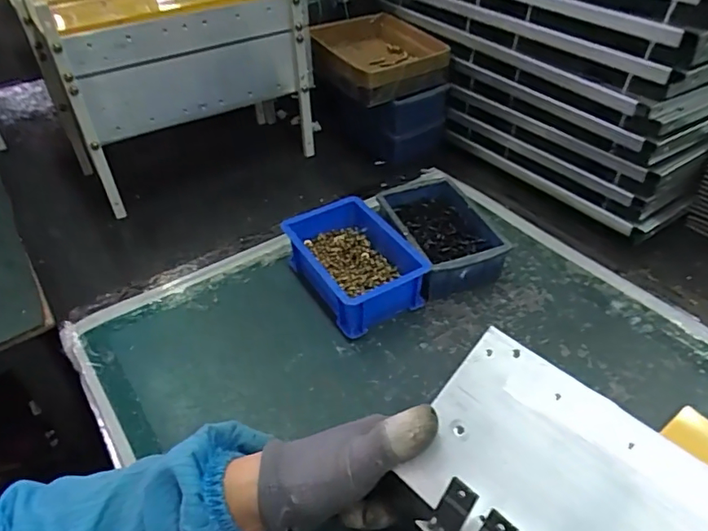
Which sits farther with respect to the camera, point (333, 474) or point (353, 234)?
point (353, 234)

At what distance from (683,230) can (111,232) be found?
699mm

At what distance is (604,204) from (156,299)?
515 mm

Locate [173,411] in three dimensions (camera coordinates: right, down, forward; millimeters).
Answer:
(-155, 126, 462)

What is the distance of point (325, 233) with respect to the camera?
0.601 m

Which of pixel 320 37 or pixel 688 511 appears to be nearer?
pixel 688 511

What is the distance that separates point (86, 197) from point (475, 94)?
1.774 ft

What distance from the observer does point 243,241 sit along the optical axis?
2.128ft

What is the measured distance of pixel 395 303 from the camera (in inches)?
20.43

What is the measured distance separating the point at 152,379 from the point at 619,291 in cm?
47.5

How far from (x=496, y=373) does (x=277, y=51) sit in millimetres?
550

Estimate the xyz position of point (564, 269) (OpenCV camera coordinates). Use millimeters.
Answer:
(227, 4, 581)

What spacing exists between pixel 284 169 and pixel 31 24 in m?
0.349

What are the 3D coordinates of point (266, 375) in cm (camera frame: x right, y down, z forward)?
(-8.0, 10.1, 49.1)

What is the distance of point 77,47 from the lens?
0.559 metres

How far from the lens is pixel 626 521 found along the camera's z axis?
24.9 cm

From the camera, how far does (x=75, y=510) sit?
0.341 meters

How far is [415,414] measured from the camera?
11.29 inches

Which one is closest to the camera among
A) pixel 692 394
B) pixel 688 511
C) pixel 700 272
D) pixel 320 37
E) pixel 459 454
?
pixel 688 511

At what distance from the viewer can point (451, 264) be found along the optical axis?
0.519 meters

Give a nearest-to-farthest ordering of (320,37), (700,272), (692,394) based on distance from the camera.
(692,394) < (700,272) < (320,37)

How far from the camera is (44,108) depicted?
984mm

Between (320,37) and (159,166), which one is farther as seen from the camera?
(320,37)
